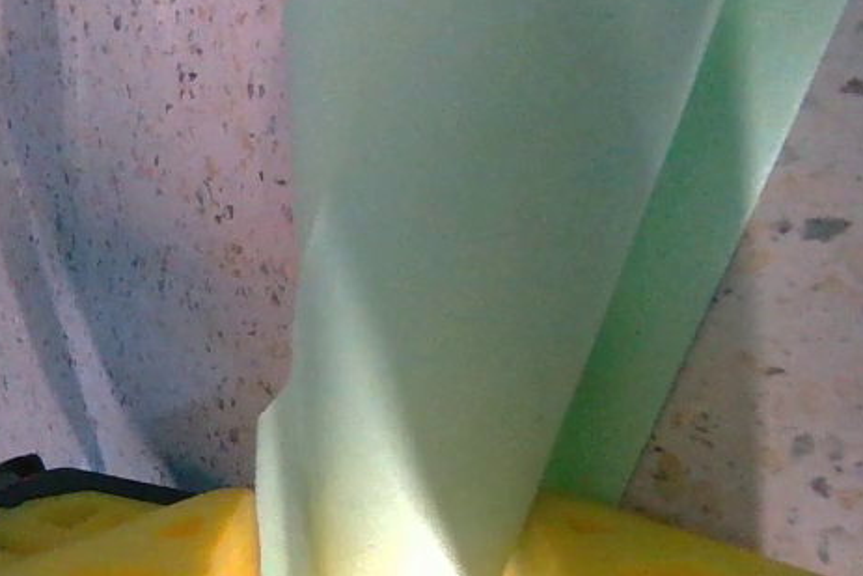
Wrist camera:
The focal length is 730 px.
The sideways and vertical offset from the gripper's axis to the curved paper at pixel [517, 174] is 1.6 centimetres right and 4.3 centimetres up.
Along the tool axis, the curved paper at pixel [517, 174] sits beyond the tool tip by 1.2 centimetres.
